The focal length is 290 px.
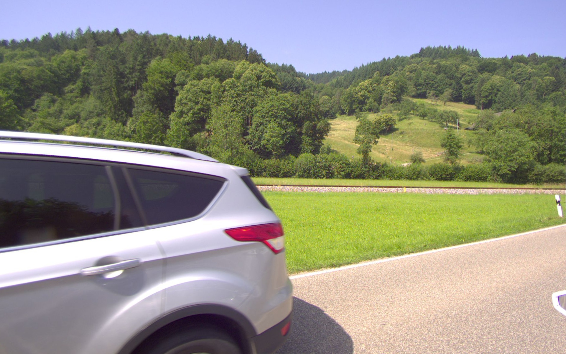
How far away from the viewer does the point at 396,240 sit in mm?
7756

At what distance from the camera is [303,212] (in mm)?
2073

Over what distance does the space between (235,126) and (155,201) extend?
66628 mm

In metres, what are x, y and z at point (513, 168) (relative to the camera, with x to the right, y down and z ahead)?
(52.80, -2.47, 67.19)

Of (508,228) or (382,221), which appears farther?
(382,221)

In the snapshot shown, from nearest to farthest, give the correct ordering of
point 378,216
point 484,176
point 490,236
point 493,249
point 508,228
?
point 493,249, point 490,236, point 508,228, point 378,216, point 484,176

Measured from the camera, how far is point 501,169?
6334 cm

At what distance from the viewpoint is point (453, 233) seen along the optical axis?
8478 mm

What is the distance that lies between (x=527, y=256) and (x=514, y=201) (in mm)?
21242

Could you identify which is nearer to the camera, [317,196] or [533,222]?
[317,196]

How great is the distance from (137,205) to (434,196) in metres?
27.2

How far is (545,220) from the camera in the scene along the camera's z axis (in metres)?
11.3

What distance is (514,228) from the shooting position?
949cm

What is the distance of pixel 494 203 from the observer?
21.0m

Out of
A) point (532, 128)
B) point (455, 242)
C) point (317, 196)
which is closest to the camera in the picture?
point (317, 196)

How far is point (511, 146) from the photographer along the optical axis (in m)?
62.3

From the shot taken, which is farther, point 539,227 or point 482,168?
point 482,168

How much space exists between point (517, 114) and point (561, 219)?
74597mm

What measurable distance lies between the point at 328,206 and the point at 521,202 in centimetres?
2719

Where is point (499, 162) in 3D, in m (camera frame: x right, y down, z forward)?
(47.11, -3.56, 63.90)

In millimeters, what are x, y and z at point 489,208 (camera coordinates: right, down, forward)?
(12791, 1771, 18200)

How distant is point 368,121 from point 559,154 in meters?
47.2

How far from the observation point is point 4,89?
63.6 meters
